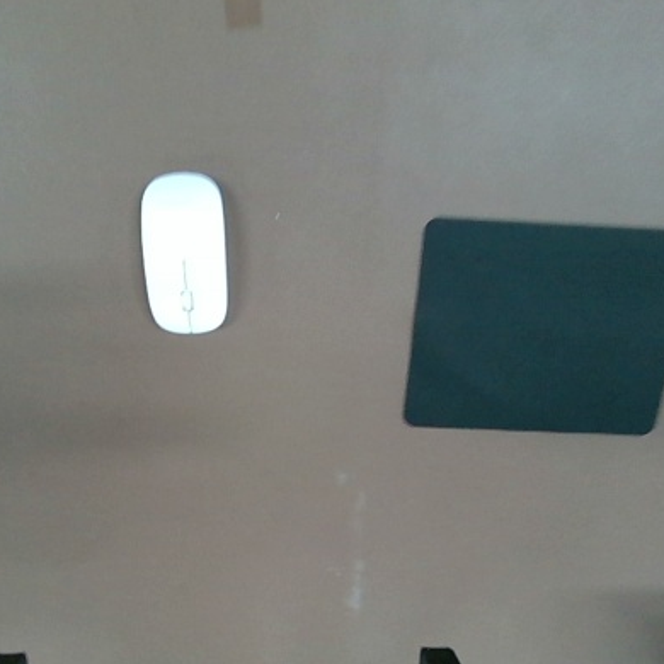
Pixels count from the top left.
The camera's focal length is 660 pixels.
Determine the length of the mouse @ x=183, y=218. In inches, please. 4.5 inches.
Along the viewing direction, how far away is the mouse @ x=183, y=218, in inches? 18.2 inches.
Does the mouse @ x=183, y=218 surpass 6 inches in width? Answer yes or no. No.
